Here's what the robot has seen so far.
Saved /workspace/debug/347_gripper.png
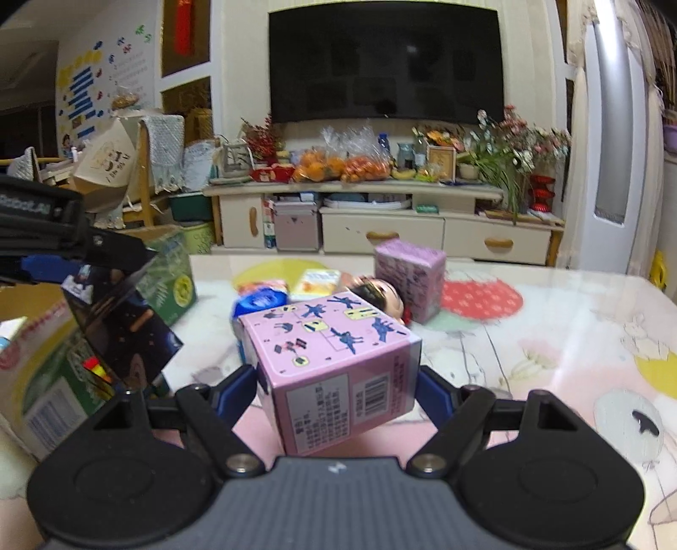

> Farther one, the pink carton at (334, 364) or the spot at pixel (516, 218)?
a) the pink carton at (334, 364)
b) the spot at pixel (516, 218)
b
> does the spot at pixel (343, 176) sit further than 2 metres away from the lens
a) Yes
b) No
b
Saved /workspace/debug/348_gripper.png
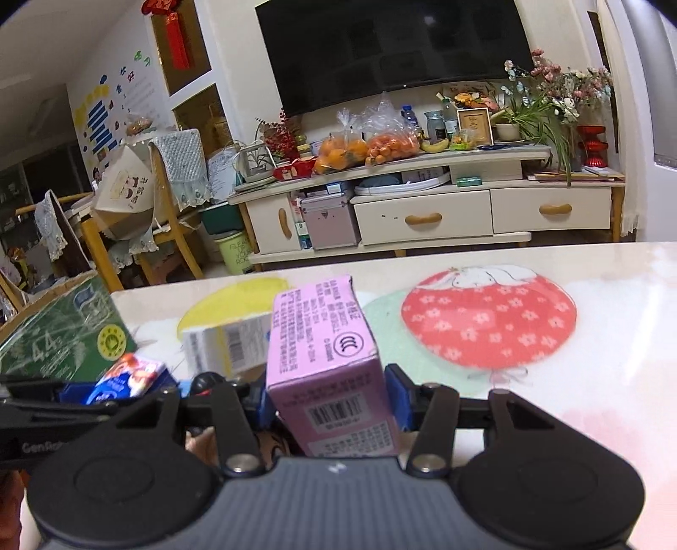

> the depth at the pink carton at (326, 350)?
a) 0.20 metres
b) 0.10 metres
b
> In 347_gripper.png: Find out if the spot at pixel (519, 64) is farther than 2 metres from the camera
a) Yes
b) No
b
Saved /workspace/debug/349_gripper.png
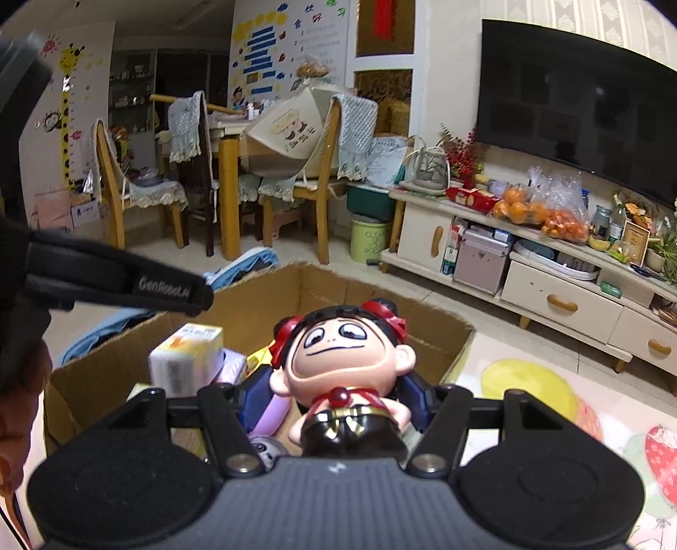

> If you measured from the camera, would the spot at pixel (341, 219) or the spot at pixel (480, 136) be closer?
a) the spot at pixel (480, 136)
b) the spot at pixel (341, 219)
a
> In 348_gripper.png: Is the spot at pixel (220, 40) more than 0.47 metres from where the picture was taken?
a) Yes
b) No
a
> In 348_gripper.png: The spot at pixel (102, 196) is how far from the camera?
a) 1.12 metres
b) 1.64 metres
a
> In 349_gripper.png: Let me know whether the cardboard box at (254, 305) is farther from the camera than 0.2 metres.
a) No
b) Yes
b
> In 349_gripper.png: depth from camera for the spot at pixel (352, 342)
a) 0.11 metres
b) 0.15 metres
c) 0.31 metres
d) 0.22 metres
a
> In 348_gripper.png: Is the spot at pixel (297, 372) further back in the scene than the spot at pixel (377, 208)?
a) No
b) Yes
a
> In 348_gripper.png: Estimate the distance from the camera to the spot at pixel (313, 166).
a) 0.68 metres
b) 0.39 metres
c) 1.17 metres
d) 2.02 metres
c
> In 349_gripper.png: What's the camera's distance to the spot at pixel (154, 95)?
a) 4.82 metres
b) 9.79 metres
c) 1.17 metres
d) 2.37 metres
c
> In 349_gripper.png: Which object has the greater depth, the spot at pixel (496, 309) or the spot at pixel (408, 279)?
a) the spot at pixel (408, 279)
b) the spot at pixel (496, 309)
a
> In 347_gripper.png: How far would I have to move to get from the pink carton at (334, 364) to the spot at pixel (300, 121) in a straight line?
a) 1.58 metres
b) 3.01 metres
a
